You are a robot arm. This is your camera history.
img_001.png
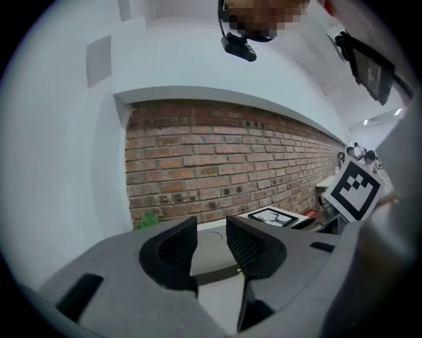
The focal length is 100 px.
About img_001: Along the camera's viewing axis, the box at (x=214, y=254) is 20.4cm out.
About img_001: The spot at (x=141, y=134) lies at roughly 44.1cm from the camera.
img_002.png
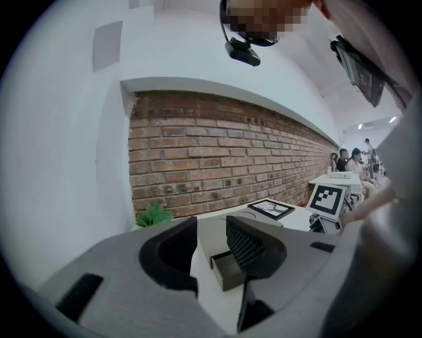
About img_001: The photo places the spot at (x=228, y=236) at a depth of 9.2cm.
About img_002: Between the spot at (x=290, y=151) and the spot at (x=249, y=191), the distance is 63.3cm.
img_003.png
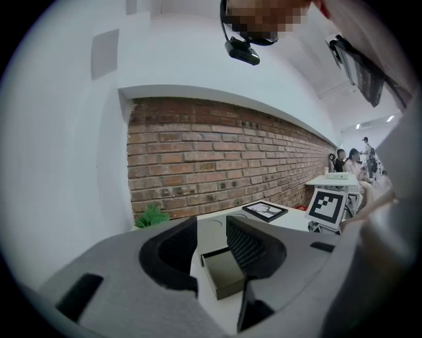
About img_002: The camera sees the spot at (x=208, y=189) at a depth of 51.9cm.
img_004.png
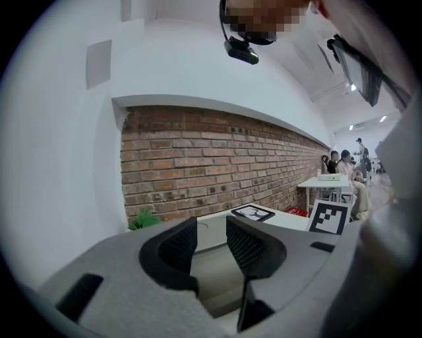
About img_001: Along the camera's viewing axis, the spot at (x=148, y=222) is 32.9cm out.
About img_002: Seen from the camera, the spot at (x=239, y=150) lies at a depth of 59.5cm.
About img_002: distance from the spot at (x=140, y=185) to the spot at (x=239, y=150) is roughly 57.7cm
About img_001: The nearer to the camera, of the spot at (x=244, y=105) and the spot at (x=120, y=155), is the spot at (x=120, y=155).
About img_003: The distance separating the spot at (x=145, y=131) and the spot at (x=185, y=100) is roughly 30.8cm.
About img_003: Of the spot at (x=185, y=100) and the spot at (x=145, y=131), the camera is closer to the spot at (x=145, y=131).
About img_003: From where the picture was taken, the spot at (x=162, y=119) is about 48.9cm away.
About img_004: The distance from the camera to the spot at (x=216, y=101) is 52.2cm.
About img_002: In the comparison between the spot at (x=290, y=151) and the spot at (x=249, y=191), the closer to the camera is the spot at (x=249, y=191).
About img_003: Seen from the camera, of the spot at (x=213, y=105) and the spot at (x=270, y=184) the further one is the spot at (x=270, y=184).
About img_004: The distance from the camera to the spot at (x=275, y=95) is 78.3cm.
